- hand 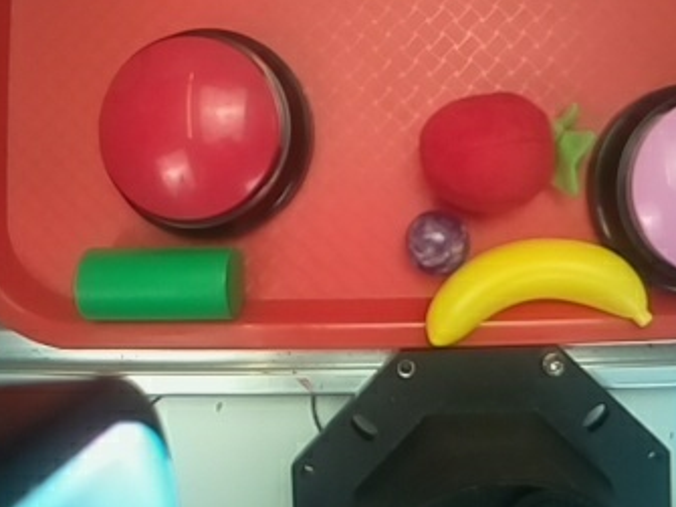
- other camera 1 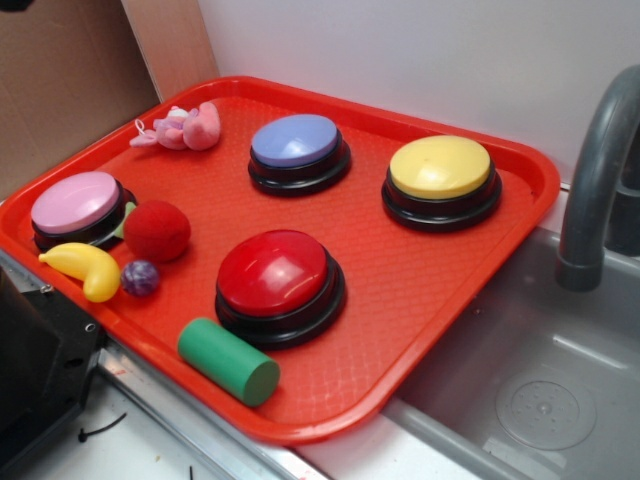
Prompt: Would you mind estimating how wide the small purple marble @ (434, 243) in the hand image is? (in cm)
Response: 2.4 cm

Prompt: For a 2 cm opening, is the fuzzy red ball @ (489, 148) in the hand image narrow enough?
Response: No

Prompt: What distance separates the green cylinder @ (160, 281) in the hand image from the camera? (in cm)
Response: 25.1 cm

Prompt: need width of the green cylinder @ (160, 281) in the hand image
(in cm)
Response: 2.7 cm

